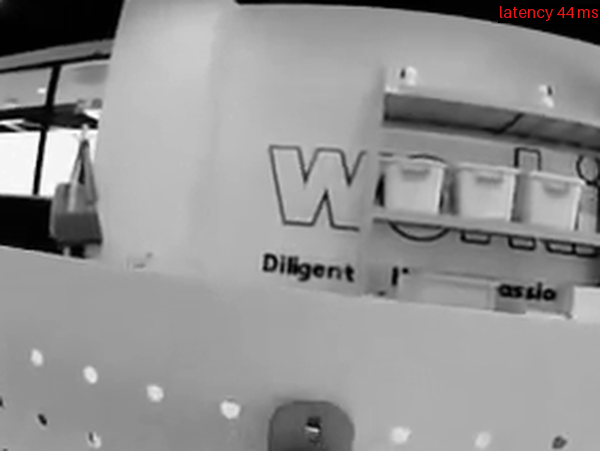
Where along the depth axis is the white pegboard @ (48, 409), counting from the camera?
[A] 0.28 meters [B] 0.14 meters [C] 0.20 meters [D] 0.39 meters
[B]
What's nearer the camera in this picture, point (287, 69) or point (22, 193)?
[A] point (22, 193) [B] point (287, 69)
[B]
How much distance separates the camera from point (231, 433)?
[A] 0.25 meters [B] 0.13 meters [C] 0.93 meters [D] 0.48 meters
[B]
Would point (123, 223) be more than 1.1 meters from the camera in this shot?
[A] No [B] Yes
[B]
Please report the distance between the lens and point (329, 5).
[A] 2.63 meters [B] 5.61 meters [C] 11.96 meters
[A]
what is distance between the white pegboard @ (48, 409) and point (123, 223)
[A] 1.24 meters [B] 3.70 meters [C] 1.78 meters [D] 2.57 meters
[D]
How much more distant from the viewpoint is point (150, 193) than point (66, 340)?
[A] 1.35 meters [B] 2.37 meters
[B]
